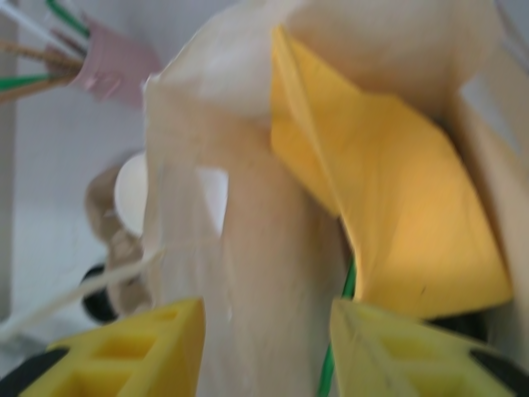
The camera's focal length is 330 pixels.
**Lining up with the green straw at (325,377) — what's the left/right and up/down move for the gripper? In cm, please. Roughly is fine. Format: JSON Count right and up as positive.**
{"right_cm": 4, "up_cm": -14}

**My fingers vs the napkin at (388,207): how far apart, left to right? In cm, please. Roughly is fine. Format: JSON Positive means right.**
{"right_cm": 7}

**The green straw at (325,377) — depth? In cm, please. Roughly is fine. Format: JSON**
{"result_cm": 22}

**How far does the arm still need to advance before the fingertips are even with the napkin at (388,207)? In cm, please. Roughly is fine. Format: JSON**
{"result_cm": 9}

